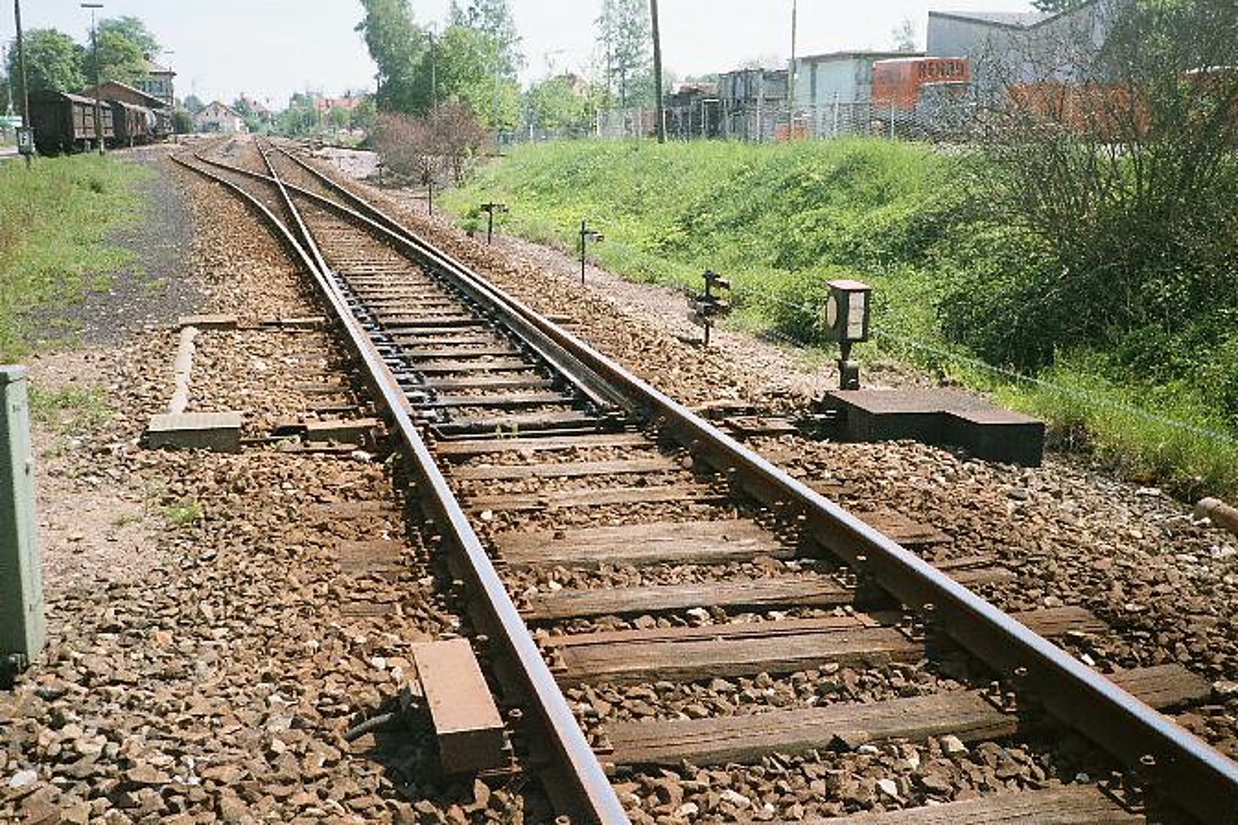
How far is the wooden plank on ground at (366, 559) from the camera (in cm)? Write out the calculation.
Opposite edges: (337, 560), (401, 553)
Actual size ≈ 27.5 cm
Size in the image = sqrt((401 - 337)^2 + (560 - 553)^2) = 64 px
Focal length ≈ 1260 px
Depth = focal length * actual size / size in the image = 1260 * 27.5 / 64 = 541.4 cm
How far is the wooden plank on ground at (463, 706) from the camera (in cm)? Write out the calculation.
Opposite edges: (443, 640), (480, 771)
Actual size ≈ 39.8 cm
Size in the image = sqrt((480 - 443)^2 + (771 - 640)^2) = 136 px
Depth = focal length * actual size / size in the image = 1260 * 39.8 / 136 = 368.7 cm
